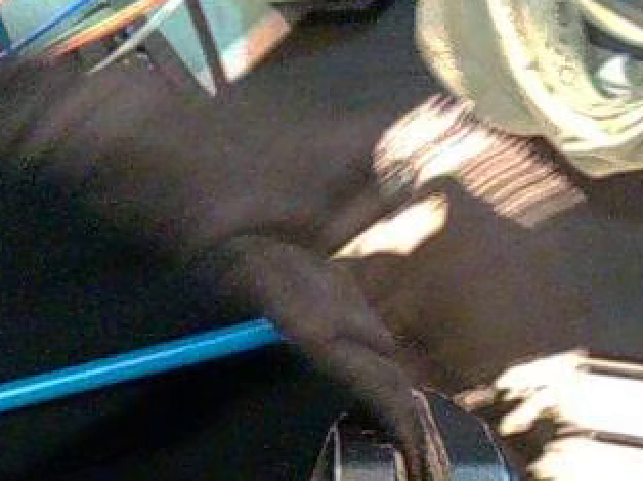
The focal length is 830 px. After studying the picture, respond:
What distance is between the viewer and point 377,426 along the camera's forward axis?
0.272 ft

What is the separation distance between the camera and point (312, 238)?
0.378ft

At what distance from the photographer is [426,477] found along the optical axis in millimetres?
78

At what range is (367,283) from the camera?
11.9cm

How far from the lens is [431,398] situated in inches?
3.33

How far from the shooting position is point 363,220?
123 mm
